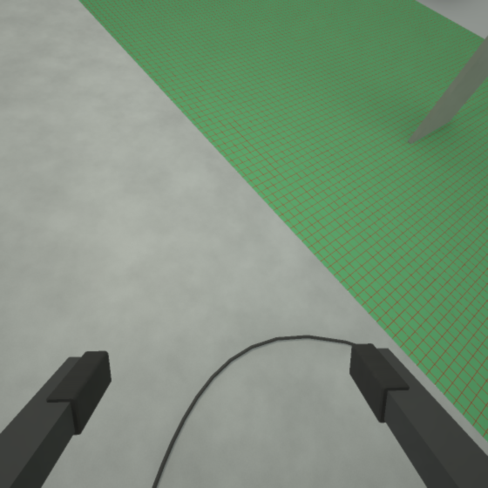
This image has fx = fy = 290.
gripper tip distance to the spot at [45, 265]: 0.283 metres
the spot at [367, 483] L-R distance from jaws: right by 0.113 metres
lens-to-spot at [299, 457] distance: 0.251 metres
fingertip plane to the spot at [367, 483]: 0.098 metres
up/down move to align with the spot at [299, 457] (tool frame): down by 0.168 metres
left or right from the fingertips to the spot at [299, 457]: right
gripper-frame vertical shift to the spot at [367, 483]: down by 0.186 metres
